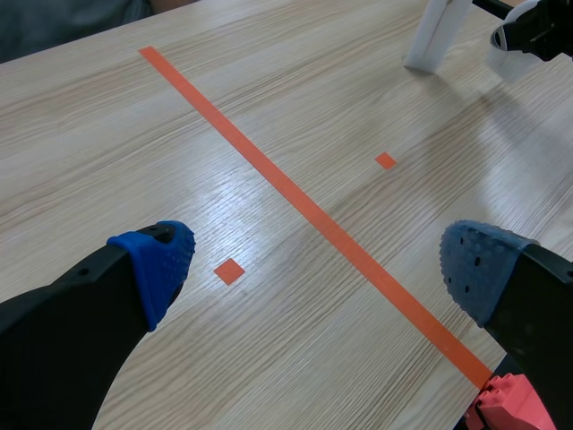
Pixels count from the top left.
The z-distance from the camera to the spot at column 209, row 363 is 0.27 m.
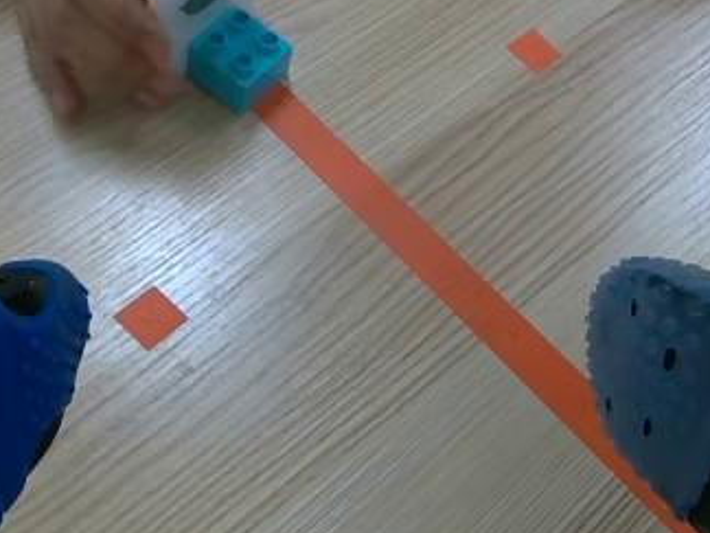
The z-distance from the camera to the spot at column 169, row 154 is 0.35 m.
